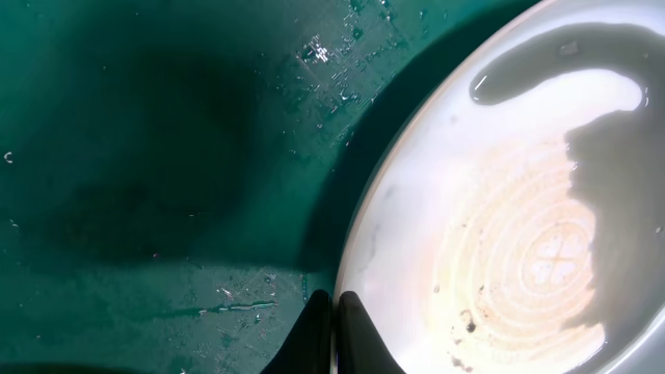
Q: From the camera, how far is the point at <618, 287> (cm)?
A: 14.6 cm
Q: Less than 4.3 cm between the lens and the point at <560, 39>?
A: no
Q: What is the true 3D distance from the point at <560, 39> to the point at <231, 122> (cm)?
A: 10.1 cm
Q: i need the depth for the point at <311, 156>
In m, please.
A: 0.098 m
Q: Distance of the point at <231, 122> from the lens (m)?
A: 0.089 m
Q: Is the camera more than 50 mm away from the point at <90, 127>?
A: yes
